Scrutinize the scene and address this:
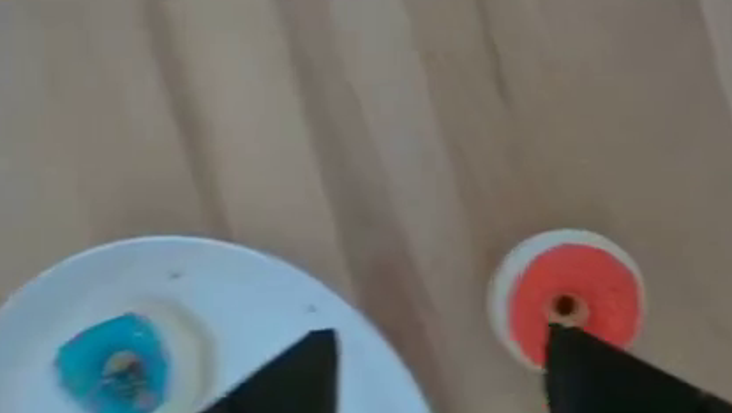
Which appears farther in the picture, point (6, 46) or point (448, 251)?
point (6, 46)

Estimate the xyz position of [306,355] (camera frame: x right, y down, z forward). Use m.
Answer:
(-0.009, 0.024, 0.090)

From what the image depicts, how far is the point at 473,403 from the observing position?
0.209 m

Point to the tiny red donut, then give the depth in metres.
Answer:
[568,286], 0.185 metres

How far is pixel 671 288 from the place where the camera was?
0.198 meters

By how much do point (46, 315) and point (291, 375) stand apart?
0.583 ft

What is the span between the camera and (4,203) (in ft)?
0.777

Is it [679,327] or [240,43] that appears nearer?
[679,327]

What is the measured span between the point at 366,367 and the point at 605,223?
0.328ft

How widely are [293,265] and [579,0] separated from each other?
14.1 centimetres

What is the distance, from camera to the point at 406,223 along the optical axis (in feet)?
0.695

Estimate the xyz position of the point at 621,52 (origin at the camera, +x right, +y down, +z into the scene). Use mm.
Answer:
(90, -54, 200)

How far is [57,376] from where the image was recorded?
20.3 centimetres

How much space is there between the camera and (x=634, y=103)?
0.200 metres

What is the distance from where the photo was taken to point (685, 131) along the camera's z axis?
19.8cm

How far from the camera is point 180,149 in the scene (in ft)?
0.738

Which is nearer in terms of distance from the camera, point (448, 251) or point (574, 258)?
point (574, 258)

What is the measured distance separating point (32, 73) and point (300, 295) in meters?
0.142
